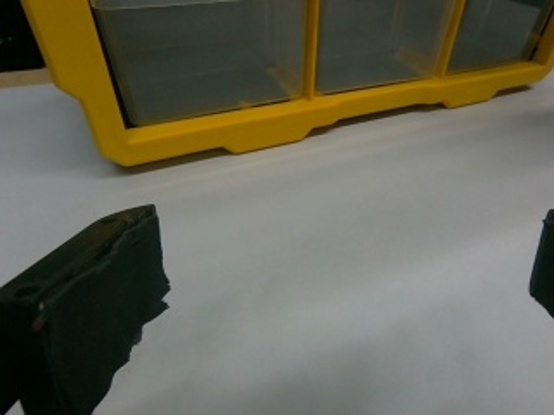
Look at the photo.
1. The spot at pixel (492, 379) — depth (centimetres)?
around 14 cm
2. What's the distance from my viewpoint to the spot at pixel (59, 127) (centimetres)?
around 27 cm
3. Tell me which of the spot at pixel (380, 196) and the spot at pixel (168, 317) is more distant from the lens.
the spot at pixel (380, 196)
